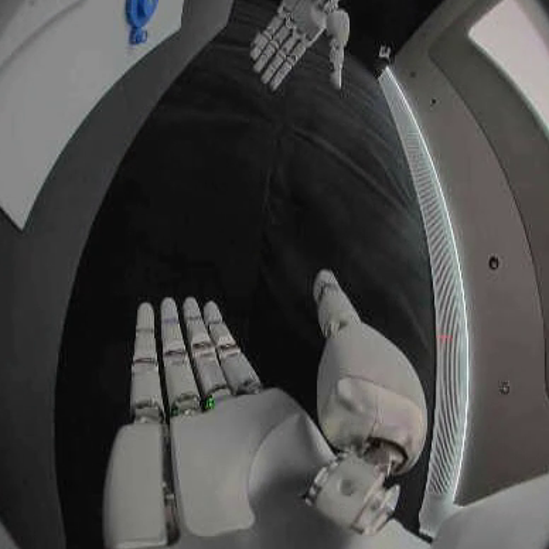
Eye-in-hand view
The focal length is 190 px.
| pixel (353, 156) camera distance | 106.7 cm |
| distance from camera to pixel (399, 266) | 95.6 cm |
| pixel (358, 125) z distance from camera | 121.9 cm |
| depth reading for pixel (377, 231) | 95.8 cm |
